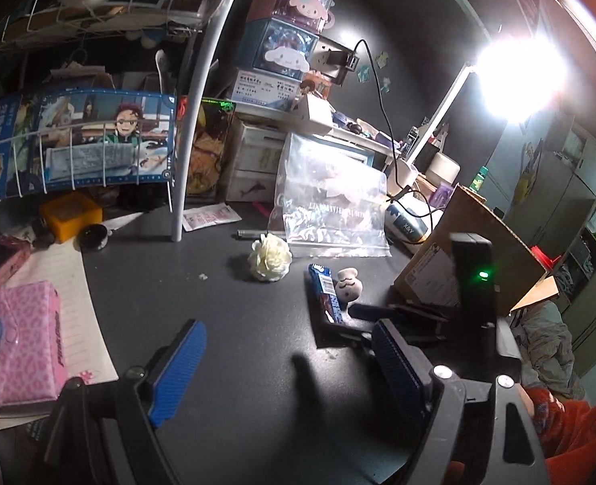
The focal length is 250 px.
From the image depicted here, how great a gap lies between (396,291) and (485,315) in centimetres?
23.1

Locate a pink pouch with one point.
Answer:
[25,337]

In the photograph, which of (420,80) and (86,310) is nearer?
(86,310)

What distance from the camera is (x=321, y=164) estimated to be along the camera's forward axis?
35.4 centimetres

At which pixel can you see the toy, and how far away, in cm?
(348, 289), 28.4 cm

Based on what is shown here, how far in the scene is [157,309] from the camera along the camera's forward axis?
0.647ft

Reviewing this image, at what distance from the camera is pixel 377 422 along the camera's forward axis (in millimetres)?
178

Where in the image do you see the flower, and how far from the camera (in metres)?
[270,258], 0.268 metres

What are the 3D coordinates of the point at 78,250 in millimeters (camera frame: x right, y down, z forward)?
(-247, 5, 196)

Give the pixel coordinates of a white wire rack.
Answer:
(70, 144)

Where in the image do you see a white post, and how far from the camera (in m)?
(186, 144), 0.206 m

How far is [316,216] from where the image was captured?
0.35m

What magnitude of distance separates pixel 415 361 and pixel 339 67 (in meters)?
0.60

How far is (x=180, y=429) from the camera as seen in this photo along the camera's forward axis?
0.410ft

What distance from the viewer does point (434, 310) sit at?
0.723 feet

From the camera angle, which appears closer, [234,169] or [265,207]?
[234,169]

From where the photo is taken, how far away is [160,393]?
0.204 ft

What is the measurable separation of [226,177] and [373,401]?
1.149ft

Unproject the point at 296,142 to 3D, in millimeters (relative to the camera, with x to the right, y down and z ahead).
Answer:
(-1, -140, 323)

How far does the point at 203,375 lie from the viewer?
0.551ft

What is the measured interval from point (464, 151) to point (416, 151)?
0.911ft

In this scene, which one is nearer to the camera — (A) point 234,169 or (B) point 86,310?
(B) point 86,310

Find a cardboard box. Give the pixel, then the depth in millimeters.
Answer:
(430,272), 298 millimeters
